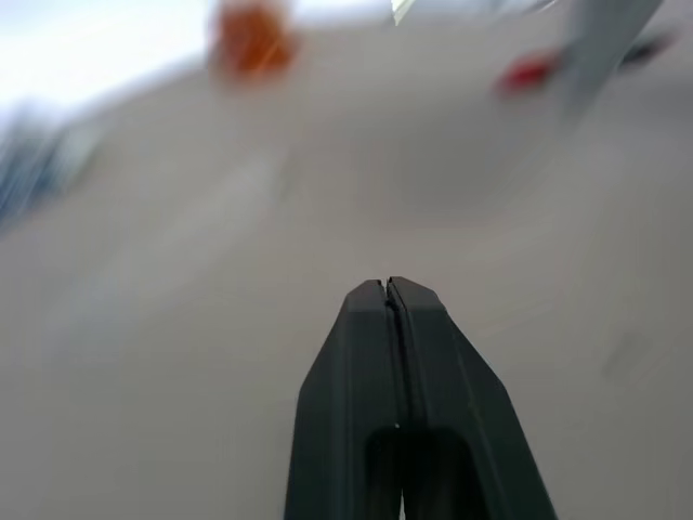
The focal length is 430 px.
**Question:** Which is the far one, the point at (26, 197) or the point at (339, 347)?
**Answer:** The point at (26, 197)

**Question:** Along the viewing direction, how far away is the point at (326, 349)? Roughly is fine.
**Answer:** 7 cm

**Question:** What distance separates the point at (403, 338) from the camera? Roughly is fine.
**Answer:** 7 cm

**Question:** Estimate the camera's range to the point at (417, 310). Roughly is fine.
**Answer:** 7 cm

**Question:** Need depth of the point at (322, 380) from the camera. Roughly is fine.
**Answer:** 6 cm

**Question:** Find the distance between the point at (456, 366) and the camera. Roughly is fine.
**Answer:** 6 cm

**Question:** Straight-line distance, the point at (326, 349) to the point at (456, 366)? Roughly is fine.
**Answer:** 2 cm

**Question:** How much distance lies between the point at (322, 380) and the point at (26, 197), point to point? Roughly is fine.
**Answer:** 39 cm

